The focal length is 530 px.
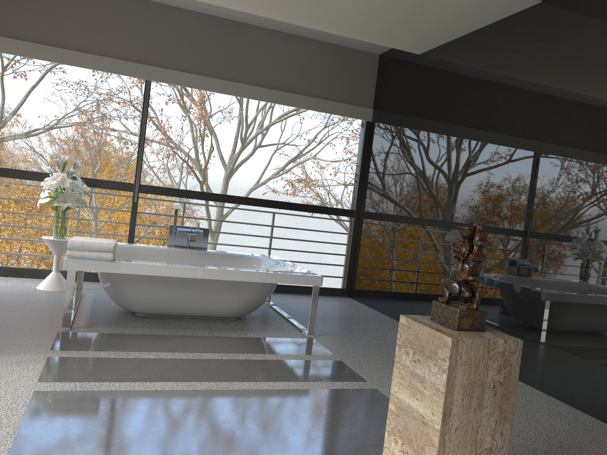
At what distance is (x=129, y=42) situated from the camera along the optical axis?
17.9ft

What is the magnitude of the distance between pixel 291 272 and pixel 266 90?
2518mm

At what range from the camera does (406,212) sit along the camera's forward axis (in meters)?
5.44

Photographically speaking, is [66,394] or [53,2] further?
[53,2]

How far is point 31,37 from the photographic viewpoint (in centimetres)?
515

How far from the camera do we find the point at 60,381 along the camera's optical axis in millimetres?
2737

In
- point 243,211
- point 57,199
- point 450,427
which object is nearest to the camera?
point 450,427

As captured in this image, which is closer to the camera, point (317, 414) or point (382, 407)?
point (317, 414)

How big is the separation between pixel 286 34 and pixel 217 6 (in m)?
0.90

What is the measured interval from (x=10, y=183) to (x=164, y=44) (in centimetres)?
467

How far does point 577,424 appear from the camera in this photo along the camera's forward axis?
3017mm

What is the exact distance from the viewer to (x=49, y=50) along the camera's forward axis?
5.20 meters

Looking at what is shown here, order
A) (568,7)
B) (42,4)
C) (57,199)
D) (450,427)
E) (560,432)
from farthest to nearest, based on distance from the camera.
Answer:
(42,4)
(57,199)
(568,7)
(560,432)
(450,427)

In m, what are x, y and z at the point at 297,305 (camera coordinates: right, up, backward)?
(-0.06, -0.89, -5.57)

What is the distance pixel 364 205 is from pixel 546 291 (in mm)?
3006

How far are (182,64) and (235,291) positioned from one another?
2.72 meters

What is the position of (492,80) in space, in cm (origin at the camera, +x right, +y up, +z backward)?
(157, 117, -436)

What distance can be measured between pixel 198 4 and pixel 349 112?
82.0 inches

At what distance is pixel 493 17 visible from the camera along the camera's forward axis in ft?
14.2

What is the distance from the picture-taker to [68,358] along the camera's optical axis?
311 cm

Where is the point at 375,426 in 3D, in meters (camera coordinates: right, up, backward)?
(0.36, -1.03, -2.64)

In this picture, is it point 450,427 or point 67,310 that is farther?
point 67,310

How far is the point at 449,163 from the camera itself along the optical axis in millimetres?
4821
